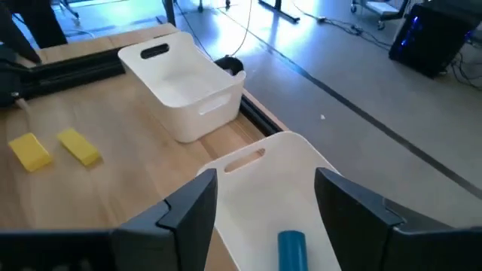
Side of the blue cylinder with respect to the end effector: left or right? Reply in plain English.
To grasp the blue cylinder, the jaws have to slide right.

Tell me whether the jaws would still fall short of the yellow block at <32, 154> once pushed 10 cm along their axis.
yep

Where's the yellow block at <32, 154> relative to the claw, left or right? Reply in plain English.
From the hand's current position, the yellow block at <32, 154> is to the left.

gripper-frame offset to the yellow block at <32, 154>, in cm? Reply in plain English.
The TCP reaches the yellow block at <32, 154> after a tool-frame translation of 30.8 cm left, 8.7 cm down and 20.9 cm forward.

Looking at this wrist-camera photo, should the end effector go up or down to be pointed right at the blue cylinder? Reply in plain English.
Going by the hand-eye camera, the hand must shift toward the blue cylinder down.

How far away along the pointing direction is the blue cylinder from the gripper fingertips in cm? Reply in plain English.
The gripper's remaining advance to be level with the blue cylinder is 11.2 cm.

